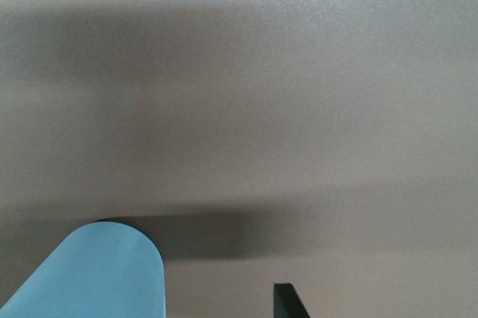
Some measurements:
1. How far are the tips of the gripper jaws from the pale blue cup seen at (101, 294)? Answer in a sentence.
The gap between the jaw tips and the pale blue cup seen at (101, 294) is about 1.4 in.
